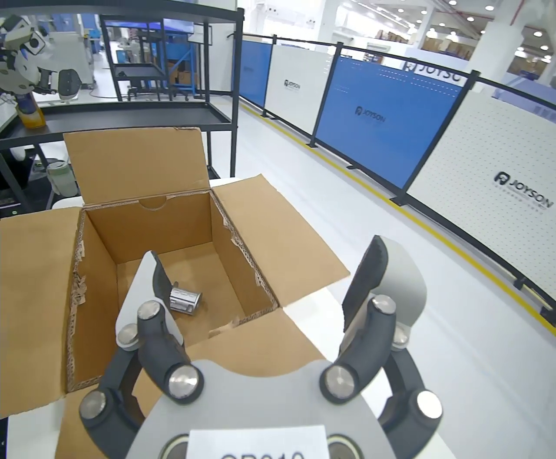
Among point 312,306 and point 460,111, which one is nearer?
point 312,306

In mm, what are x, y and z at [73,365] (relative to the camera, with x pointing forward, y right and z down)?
(196, -199, 136)

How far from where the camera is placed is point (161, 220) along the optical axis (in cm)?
44.1

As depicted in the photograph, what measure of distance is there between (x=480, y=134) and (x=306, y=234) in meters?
2.169

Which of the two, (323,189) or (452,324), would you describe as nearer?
(452,324)

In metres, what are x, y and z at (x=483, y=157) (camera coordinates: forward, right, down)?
(1.565, 1.725, -0.582)

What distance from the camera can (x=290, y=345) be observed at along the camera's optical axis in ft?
0.711

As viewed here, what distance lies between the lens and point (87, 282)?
0.293m

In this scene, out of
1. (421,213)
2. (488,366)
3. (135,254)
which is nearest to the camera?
(135,254)

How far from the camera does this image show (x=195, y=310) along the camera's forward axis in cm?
38.3

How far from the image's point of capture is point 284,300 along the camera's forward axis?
0.268 metres

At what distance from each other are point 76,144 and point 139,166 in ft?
0.313

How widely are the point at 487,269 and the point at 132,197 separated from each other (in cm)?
230.2

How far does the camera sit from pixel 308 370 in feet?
0.202

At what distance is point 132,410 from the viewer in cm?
6.4

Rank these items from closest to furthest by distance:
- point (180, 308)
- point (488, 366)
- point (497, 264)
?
point (180, 308)
point (488, 366)
point (497, 264)

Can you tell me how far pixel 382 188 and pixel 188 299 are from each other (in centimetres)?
247.4

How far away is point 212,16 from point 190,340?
2.792 ft

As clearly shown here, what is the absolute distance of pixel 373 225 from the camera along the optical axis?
177.0 cm

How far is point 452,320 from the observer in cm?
118.4

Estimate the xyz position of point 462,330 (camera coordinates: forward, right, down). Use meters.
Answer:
(1.141, 1.112, 0.592)

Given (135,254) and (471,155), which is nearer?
(135,254)

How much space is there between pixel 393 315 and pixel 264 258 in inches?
9.74
